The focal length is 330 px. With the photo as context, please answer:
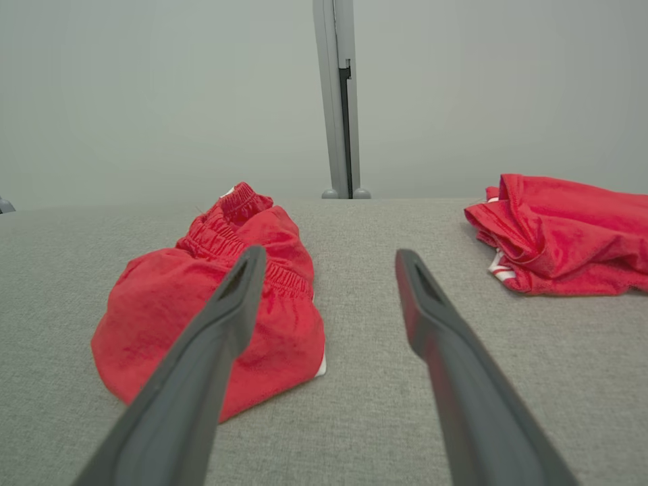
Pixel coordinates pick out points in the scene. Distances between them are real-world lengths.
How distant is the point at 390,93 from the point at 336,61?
0.115 meters

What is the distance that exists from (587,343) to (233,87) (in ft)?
2.216

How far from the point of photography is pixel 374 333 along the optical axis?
0.235m

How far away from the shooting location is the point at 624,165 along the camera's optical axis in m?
0.580

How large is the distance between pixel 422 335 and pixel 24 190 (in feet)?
3.956

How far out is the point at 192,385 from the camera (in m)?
0.064

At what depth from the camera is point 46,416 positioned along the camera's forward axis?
0.214m

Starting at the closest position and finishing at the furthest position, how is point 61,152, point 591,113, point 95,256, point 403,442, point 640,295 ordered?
point 403,442, point 640,295, point 95,256, point 591,113, point 61,152

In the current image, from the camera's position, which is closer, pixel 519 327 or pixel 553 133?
pixel 519 327

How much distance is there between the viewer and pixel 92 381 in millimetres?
230

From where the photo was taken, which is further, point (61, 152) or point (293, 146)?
point (61, 152)

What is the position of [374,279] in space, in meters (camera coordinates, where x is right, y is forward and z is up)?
(0.044, 0.282, -0.031)

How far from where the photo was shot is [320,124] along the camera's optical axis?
0.656 metres

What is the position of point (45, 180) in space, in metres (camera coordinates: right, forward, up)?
(-0.743, 0.875, 0.167)

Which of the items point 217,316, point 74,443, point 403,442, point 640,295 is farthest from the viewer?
point 640,295

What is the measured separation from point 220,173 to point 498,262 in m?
0.643

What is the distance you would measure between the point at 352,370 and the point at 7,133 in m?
1.073

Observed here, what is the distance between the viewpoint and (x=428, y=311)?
0.081m

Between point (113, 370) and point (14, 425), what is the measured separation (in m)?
0.082

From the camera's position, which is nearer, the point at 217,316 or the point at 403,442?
the point at 217,316

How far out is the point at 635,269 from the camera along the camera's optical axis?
24.1cm

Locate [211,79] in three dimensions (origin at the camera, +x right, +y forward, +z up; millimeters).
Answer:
(-221, 645, 323)

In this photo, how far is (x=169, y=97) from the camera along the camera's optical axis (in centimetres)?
68.2
